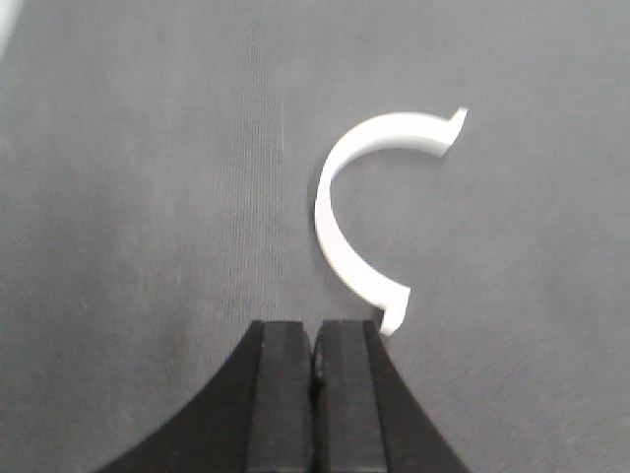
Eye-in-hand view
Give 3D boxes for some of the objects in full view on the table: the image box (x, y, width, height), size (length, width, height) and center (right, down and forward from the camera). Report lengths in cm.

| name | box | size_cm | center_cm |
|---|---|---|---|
| white curved plastic part | [314, 108, 154, 228] | [20.7, 9.0, 2.9] | [4.9, -3.6, 37.6] |

